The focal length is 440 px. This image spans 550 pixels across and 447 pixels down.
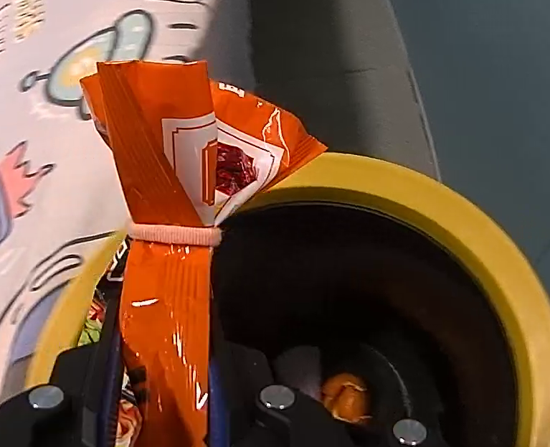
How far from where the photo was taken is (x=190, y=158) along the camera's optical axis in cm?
10.4

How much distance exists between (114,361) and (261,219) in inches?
6.68

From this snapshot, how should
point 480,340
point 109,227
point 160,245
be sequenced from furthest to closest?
point 109,227
point 480,340
point 160,245

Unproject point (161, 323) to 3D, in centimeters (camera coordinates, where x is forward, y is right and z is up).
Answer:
(10.1, -2.6, -2.4)

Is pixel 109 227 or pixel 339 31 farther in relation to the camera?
pixel 339 31

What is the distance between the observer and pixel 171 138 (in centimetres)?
9.9

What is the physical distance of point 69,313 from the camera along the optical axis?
0.22 meters

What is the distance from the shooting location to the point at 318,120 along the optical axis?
931 mm

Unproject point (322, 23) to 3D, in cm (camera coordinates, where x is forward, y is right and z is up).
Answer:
(107.0, 14.6, 51.3)

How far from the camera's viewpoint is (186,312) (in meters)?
0.10

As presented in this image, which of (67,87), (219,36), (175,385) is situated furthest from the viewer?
(219,36)

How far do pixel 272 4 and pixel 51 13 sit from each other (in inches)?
30.55

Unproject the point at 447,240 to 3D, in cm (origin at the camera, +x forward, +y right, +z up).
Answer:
(21.3, 8.9, -0.9)

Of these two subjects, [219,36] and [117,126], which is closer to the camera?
[117,126]

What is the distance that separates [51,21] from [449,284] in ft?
1.86

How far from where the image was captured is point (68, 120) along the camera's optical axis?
39.4 cm

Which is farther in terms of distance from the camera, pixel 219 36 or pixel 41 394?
pixel 219 36

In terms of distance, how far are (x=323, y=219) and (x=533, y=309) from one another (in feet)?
0.42

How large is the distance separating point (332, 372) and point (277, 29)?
937 millimetres

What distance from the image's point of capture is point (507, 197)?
0.47 m

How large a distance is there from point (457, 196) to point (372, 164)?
48 millimetres

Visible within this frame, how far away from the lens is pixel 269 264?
0.29 m

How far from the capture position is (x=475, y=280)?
21.0 cm
